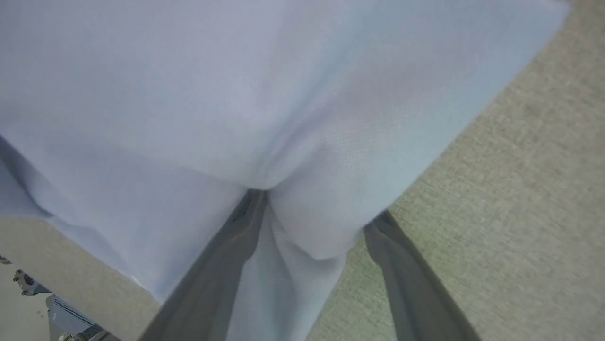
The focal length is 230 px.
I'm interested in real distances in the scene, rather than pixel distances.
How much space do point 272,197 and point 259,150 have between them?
21mm

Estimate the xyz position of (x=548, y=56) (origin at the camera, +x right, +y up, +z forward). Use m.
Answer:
(0.084, 0.039, 0.075)

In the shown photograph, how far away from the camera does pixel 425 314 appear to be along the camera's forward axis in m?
0.060

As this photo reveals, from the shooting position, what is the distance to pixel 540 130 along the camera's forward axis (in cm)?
7.7

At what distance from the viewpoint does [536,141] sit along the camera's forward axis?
7.7 cm

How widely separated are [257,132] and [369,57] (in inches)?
1.97

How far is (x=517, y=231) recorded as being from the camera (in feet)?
0.267

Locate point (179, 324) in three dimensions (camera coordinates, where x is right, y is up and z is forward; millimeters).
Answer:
(-29, -36, 53)

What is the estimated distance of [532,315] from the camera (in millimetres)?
83

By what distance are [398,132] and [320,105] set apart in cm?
3.0

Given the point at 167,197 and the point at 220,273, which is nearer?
the point at 220,273

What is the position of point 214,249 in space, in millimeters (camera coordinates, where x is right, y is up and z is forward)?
(-27, -25, 72)

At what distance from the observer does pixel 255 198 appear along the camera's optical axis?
0.319 ft

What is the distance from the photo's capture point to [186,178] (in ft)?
0.344

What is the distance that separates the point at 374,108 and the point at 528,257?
0.255 feet

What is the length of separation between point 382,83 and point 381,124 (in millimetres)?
15

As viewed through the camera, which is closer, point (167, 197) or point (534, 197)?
point (534, 197)

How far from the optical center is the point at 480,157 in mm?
82

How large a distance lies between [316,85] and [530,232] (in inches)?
3.67

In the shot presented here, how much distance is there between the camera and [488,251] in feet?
0.278
